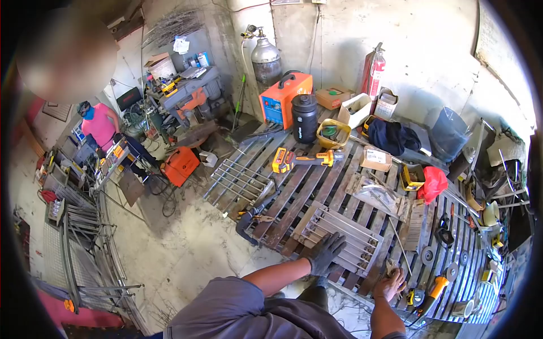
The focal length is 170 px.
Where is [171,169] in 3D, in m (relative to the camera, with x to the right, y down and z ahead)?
(-1.261, -0.047, 1.840)

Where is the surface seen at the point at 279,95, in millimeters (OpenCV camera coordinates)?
(18, -435, 900)

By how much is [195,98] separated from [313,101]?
3.678 feet

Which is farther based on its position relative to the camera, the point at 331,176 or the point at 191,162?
the point at 191,162

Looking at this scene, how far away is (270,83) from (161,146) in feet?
7.66

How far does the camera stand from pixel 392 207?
0.70 meters

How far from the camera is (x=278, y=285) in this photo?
45.0 cm

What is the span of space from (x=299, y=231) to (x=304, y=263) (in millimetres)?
170

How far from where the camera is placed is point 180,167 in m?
1.90

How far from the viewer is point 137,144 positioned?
183.8 centimetres

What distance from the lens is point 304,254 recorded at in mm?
617

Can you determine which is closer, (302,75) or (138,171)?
(302,75)

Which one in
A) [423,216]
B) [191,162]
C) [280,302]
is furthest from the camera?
[191,162]

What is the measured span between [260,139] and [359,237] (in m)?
0.75

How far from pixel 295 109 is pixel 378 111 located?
2.073 feet

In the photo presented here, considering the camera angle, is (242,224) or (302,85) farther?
(302,85)

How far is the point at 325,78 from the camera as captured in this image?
127.8cm

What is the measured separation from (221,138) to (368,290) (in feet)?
6.79

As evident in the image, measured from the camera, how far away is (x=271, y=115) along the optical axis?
103.1 centimetres

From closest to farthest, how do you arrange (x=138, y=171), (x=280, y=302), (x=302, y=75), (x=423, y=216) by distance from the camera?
(x=280, y=302), (x=423, y=216), (x=302, y=75), (x=138, y=171)

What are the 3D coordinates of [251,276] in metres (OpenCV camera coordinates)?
(-0.070, 0.292, 0.426)

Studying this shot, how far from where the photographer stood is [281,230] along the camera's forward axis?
724 mm

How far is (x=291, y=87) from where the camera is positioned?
941mm
